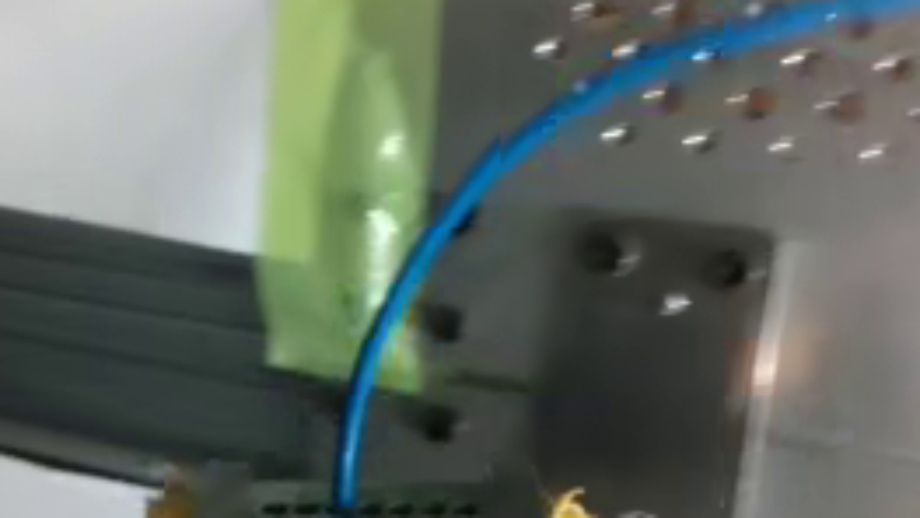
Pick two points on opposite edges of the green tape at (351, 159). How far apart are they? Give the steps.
Physical size ~ 4.8 cm
Opposite edges: (268, 155), (429, 165)
Size in the image = sqrt((429 - 268)**2 + (165 - 155)**2) = 161 px
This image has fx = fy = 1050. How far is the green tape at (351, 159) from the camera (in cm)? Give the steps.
Distance = focal length * physical size / size in the image = 1050 * 4.8 / 161 = 31.3 cm
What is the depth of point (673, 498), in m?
0.275
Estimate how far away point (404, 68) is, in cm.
28.8
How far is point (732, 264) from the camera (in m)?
0.258
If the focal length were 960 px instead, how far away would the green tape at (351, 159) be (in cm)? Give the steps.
Distance = focal length * physical size / size in the image = 960 * 4.8 / 161 = 28.6 cm
